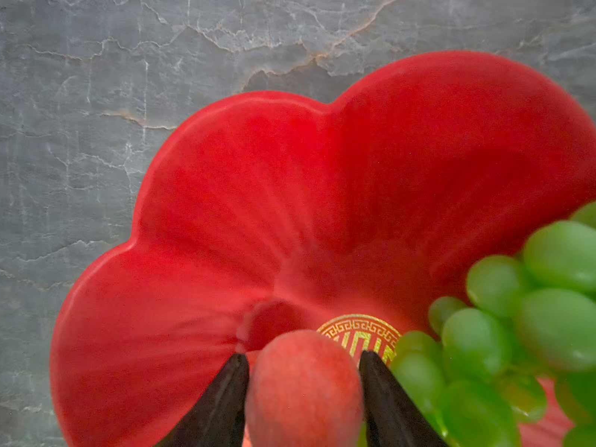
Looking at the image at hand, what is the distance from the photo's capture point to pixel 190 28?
149 mm

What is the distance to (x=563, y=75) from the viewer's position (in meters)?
0.12

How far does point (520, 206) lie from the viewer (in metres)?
0.09

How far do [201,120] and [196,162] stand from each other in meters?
0.01

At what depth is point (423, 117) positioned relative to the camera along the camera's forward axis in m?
0.09

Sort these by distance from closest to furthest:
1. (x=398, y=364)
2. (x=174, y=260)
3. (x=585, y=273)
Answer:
(x=585, y=273)
(x=398, y=364)
(x=174, y=260)

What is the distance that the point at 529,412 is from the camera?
89 millimetres

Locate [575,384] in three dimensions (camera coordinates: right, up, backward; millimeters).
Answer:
(82, -44, -72)

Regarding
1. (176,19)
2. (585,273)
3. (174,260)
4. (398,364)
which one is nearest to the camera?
(585,273)

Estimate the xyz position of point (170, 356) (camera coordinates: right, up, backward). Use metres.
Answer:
(-0.063, -0.061, -0.125)

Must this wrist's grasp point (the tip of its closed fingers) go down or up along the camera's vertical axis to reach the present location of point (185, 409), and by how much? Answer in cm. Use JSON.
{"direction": "down", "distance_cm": 3.6}

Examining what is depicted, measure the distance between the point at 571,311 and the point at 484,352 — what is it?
25 millimetres

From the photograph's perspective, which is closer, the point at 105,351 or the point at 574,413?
the point at 574,413

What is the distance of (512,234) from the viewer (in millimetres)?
96

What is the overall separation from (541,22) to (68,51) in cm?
26.9

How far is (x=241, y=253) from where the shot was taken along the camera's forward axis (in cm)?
12.8

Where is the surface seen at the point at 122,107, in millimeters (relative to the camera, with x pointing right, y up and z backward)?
(-108, 66, -156)

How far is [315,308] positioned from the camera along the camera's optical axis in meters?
0.14

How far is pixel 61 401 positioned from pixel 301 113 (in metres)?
0.14

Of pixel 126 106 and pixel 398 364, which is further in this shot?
pixel 126 106

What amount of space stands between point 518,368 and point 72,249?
0.756 feet

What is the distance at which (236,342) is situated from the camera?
141 millimetres

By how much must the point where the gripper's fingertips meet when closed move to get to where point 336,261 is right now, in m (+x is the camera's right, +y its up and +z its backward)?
(0.018, 0.032, -0.037)

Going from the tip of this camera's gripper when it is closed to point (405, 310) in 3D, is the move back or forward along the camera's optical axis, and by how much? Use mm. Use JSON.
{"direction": "forward", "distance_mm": 31}

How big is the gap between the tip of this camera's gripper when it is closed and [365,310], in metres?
0.05

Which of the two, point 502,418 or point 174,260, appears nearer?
point 502,418

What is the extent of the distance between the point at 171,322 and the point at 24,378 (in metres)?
0.14
